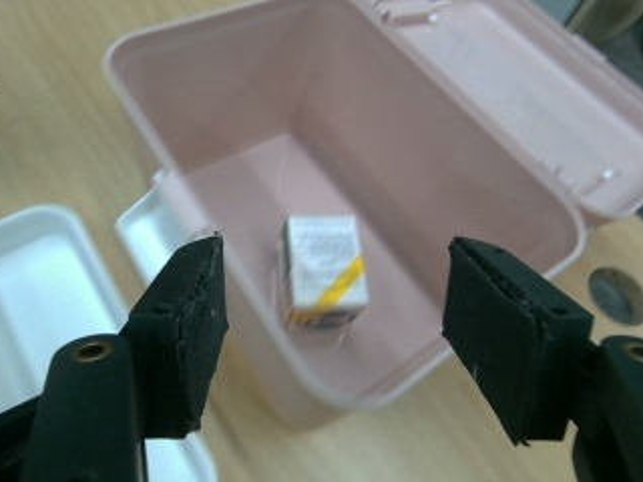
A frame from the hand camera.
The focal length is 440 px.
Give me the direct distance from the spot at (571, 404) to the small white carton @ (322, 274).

~0.193 metres

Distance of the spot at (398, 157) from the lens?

~0.301 metres

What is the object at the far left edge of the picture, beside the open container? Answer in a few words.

A white tray

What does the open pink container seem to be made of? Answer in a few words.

Plastic

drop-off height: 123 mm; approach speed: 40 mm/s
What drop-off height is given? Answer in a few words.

123 mm

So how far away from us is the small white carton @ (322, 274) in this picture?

~0.261 metres

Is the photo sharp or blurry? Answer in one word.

Blurry

